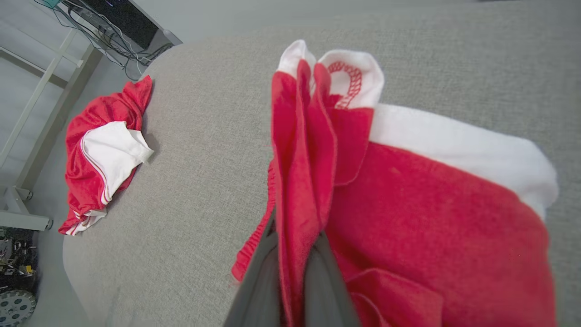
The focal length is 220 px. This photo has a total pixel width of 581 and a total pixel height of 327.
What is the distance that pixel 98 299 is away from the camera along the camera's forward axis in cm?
23.9

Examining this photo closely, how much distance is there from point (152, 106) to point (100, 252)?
22.0 cm

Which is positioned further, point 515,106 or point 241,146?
point 241,146

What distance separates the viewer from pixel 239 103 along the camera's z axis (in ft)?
0.906

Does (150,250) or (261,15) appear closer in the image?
(150,250)

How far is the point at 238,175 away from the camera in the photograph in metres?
0.225

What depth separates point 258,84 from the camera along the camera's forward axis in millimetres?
275

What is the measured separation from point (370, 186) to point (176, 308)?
0.639 ft

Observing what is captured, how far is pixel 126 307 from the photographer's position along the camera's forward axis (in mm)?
218

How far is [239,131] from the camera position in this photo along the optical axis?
0.253 meters

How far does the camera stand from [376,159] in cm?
15.5

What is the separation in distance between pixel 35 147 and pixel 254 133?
2.295 metres

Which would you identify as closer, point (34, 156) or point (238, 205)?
point (238, 205)

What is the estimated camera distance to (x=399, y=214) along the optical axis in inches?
5.66

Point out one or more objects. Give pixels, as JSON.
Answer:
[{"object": "shorts", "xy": [431, 218]}]

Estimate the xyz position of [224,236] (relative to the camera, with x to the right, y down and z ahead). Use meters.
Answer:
(-0.057, 0.067, 0.201)

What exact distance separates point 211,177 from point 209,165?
16mm

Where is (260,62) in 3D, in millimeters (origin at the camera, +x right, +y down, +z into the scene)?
(-37, -127, 287)
